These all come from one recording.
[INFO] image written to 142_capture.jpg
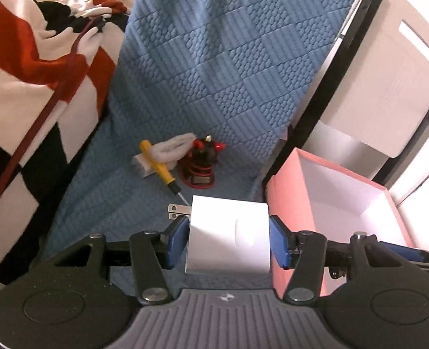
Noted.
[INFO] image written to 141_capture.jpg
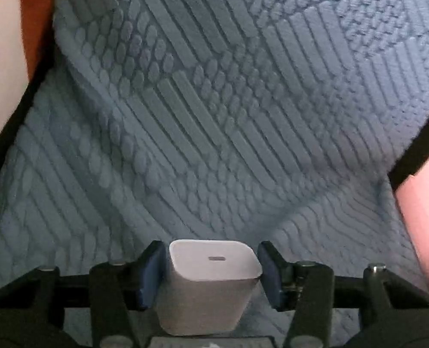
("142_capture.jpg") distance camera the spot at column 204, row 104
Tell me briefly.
18.8 in, roughly.
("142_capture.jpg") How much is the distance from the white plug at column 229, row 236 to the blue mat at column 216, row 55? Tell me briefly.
14.9 in
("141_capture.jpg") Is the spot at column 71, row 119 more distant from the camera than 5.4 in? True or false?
true
